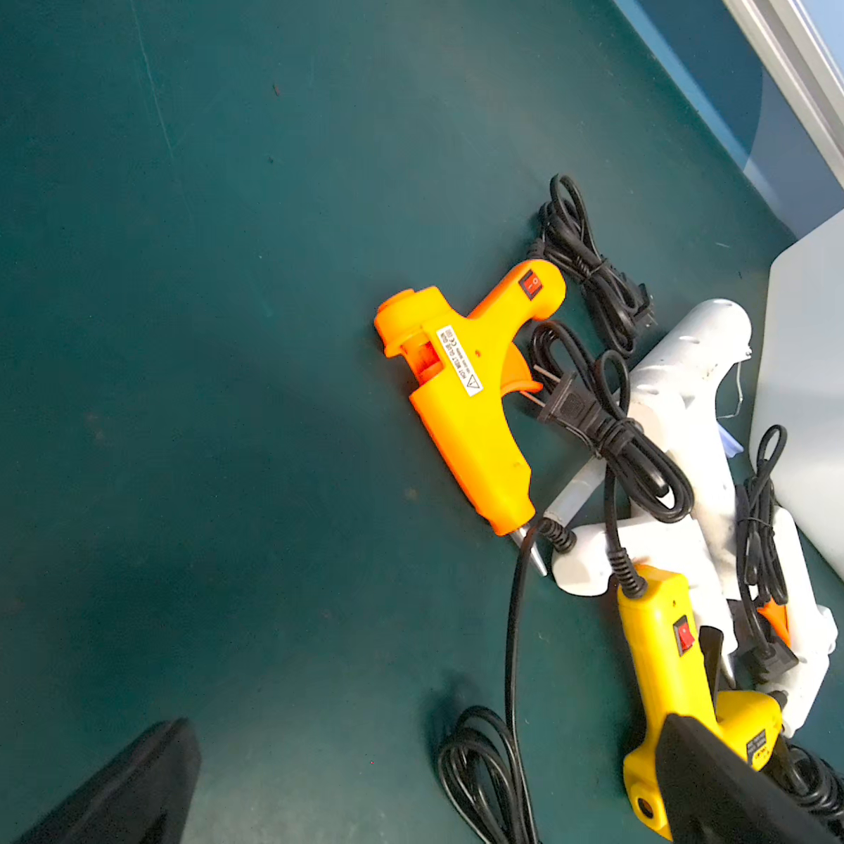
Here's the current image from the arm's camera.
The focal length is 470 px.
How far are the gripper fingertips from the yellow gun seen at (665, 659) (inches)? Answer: 5.7 in
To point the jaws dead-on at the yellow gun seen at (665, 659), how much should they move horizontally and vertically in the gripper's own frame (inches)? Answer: right by 3.8 in / down by 3.0 in
